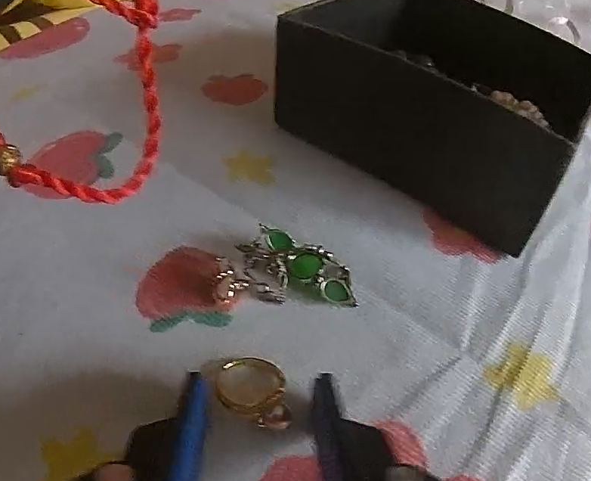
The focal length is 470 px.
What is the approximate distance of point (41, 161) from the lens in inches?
7.70

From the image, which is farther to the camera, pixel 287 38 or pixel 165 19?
pixel 165 19

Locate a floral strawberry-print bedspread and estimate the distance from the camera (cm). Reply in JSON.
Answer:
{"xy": [564, 429], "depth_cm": 12.2}

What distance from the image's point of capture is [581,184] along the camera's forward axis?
0.698ft

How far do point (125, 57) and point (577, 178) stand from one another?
28.0 centimetres

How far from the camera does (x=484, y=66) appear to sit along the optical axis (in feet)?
0.804

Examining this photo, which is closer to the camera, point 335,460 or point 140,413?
point 335,460

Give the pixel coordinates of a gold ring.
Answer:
[251, 388]

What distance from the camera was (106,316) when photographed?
14.1 cm

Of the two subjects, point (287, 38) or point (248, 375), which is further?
point (287, 38)

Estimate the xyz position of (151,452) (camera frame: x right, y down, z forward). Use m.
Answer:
(-0.029, 0.043, 0.084)

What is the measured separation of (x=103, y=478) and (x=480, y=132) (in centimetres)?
15.0

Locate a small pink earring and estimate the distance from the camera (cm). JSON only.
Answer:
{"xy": [228, 286], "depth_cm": 14.8}

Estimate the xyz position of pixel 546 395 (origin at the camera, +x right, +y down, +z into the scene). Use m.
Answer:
(0.084, 0.049, 0.131)

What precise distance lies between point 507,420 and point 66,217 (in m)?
0.177

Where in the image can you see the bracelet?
[141,97]

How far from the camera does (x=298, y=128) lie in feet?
0.686

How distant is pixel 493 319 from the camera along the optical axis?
151mm

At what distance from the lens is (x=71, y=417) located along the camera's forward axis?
0.116 m

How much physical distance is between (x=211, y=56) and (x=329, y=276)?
187 mm

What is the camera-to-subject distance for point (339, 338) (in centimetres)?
14.2
